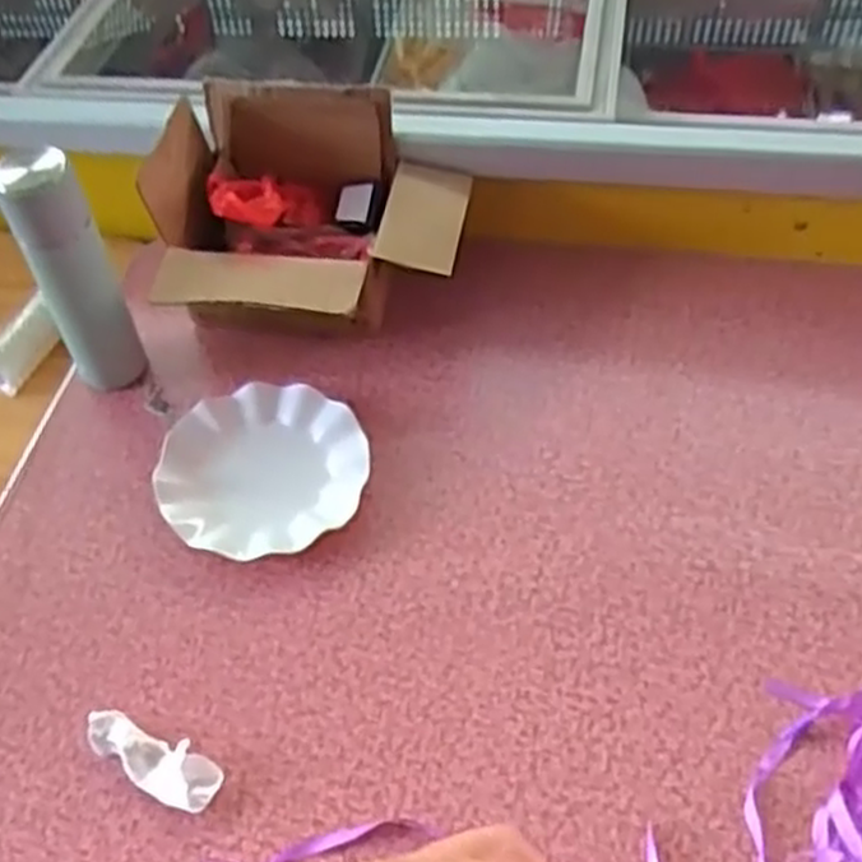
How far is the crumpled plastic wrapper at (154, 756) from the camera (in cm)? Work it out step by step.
Opposite edges: (88, 715), (215, 797)
True size: about 11.0 cm
Size in the image = sqrt((215 - 88)^2 + (797 - 715)^2) = 151 px
Focal length: about 950 px
Distance from the camera = focal length * true size / size in the image = 950 * 11.0 / 151 = 69.2 cm
